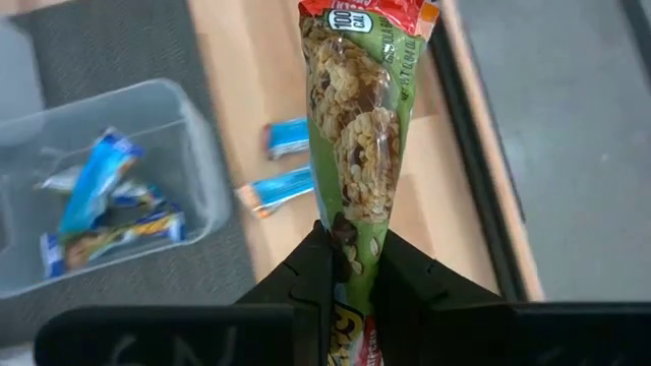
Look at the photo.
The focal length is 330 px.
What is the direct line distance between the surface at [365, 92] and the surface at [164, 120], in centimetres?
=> 31 cm
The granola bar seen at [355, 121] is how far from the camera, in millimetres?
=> 82 mm
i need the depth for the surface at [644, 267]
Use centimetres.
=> 115 cm
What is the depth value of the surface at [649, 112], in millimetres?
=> 1209 mm
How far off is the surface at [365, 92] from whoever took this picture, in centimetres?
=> 8 cm
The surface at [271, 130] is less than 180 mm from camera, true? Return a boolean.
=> false
